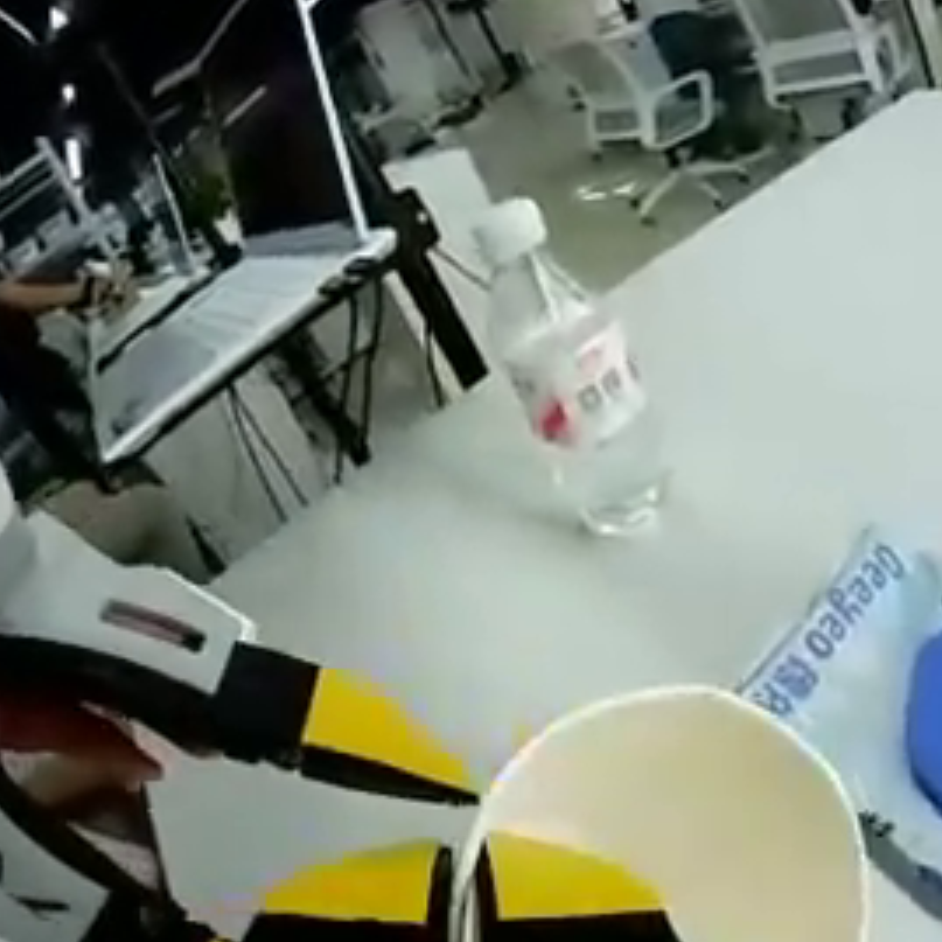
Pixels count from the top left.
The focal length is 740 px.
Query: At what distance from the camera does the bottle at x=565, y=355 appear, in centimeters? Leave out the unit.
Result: 31.7
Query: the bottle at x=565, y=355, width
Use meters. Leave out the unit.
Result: 0.055
